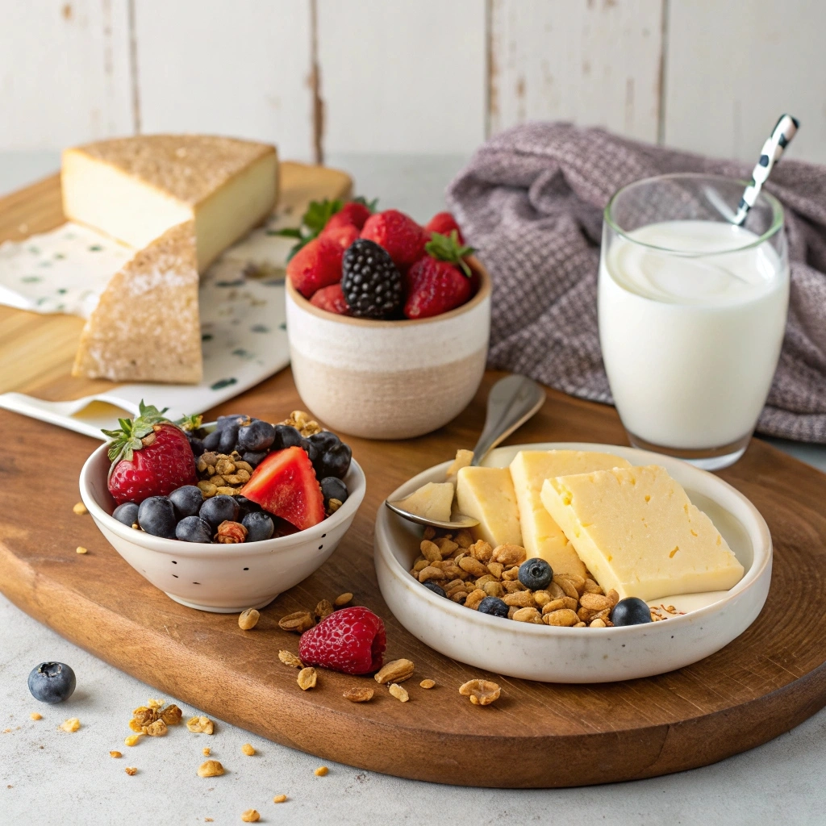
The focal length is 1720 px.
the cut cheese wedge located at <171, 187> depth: 968 mm
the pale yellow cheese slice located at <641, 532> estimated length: 83 mm
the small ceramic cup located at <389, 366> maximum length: 87 mm
